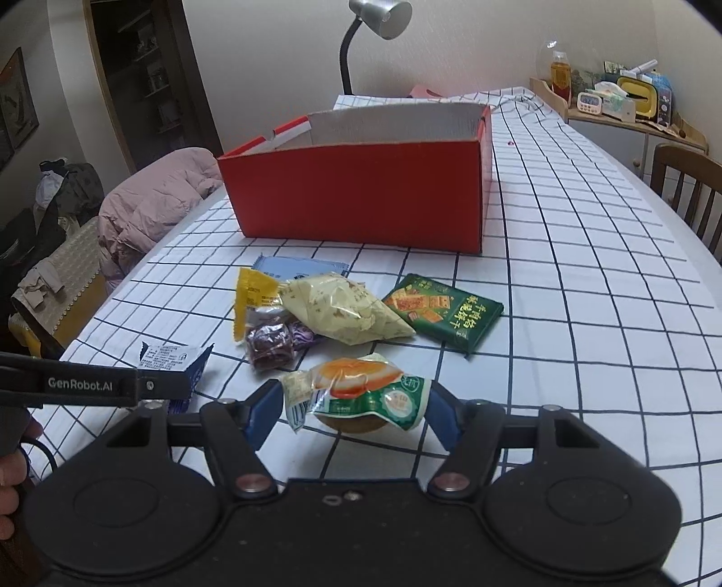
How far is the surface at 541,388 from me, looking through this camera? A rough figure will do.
approx. 18 cm
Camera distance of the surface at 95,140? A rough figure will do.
approx. 142 cm
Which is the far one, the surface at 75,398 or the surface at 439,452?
the surface at 439,452
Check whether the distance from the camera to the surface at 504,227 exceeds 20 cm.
yes
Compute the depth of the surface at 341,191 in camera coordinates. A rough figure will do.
approx. 30 cm
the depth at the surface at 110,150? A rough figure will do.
approx. 156 cm
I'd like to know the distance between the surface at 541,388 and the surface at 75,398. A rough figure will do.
approx. 25 cm
